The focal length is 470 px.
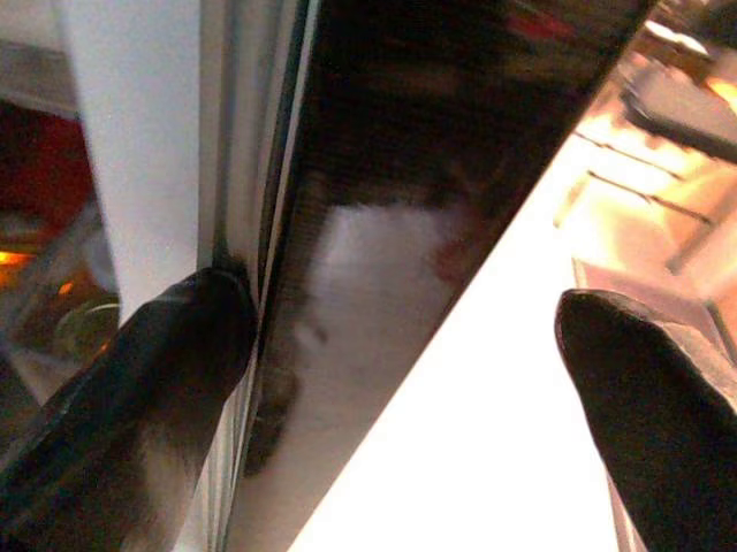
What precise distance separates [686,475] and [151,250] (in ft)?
0.34

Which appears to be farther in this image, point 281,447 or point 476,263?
point 281,447

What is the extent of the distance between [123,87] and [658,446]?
101 millimetres

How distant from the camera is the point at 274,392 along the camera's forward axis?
10.0 centimetres

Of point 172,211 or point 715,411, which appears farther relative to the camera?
point 172,211

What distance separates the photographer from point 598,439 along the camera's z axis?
8.6 cm

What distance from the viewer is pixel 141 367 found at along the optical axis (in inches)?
2.44

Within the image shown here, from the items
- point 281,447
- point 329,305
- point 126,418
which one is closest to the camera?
point 126,418

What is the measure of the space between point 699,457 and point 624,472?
1.8cm

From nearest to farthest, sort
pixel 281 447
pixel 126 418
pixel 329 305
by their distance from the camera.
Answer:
pixel 126 418, pixel 329 305, pixel 281 447

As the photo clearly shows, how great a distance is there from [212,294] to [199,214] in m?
0.02

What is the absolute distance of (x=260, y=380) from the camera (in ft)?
0.32

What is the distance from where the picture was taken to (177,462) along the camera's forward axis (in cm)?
6.8

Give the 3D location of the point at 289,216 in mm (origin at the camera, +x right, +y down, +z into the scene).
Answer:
(-12, -8, 70)

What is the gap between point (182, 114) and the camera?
80 millimetres

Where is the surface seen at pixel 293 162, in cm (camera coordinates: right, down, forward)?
(-1.0, -1.5, 6.4)

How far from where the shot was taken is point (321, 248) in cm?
7.4

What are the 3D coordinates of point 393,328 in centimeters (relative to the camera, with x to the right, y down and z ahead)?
(0.4, 1.0, 8.4)

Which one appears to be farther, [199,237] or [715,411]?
[199,237]

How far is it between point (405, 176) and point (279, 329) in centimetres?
4.0

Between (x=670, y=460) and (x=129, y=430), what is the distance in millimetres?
74

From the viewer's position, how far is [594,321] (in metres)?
0.09

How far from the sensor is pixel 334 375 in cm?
9.5
